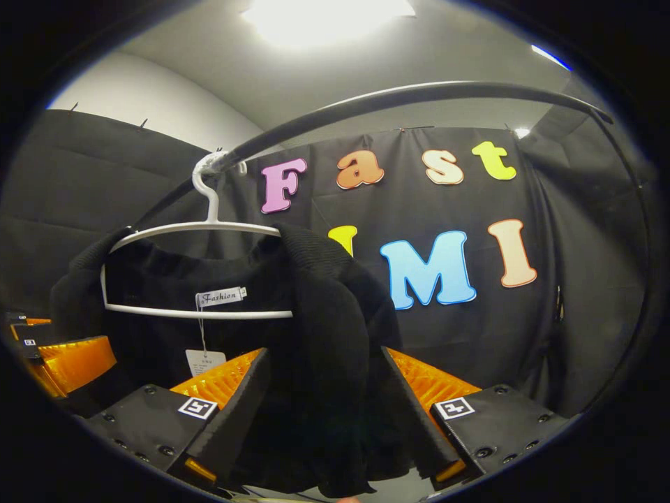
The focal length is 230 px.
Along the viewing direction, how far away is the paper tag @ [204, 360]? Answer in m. 0.183 m
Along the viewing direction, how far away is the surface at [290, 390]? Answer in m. 0.192 m
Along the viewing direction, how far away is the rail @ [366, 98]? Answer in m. 0.133 m
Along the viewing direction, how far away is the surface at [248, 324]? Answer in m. 0.202 m
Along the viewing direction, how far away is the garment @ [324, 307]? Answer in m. 0.186 m
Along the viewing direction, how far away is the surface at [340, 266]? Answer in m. 0.208 m
